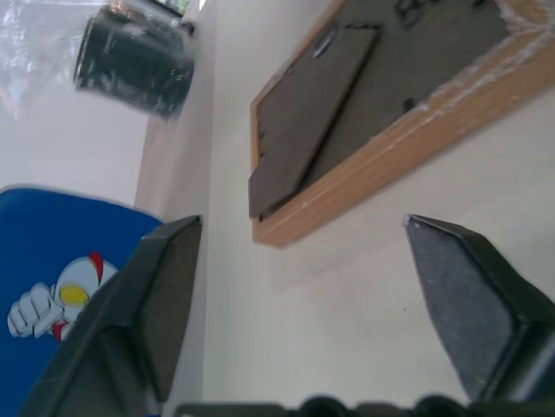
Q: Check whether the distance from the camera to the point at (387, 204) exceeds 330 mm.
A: no
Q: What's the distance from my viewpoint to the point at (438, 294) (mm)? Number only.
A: 86
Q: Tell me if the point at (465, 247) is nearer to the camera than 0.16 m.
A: yes
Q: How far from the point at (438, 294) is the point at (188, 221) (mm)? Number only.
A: 67
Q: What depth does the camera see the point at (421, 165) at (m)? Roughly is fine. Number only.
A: 0.14
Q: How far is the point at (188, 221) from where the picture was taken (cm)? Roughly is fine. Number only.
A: 9
